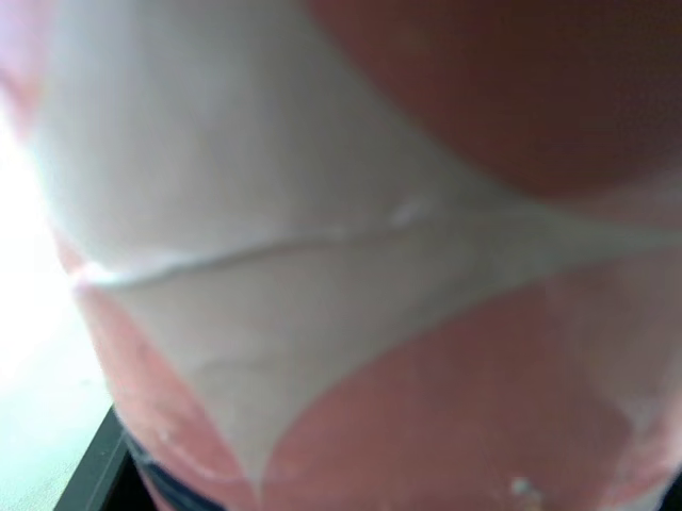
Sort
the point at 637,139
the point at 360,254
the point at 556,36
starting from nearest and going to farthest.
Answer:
the point at 556,36 → the point at 637,139 → the point at 360,254

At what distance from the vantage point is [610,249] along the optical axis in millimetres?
124

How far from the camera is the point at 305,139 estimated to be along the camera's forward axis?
0.132 metres

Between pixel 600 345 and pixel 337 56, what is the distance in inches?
4.16

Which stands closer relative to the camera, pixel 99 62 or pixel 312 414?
pixel 312 414

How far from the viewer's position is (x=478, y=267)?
12.2 centimetres

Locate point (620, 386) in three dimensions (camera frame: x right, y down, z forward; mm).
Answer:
(70, 33, 104)

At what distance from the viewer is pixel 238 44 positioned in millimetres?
127

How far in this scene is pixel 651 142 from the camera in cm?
10.0

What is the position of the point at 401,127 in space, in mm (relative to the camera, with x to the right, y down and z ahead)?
(18, -39, 127)

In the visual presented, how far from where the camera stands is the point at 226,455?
87 millimetres

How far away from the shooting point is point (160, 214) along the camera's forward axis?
14.3cm

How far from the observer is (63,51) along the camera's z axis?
13.9 centimetres

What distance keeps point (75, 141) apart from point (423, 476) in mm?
154

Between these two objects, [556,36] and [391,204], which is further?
[391,204]

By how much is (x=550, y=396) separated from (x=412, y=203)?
0.064 metres

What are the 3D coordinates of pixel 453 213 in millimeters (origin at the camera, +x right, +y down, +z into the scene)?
(34, -13, 127)

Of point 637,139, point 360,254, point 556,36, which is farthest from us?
point 360,254

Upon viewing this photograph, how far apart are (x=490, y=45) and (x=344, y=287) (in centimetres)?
7.1

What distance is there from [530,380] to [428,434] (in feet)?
0.097

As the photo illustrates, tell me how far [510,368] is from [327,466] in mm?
49

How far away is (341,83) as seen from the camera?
0.122 metres

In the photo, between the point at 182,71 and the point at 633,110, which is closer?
the point at 633,110
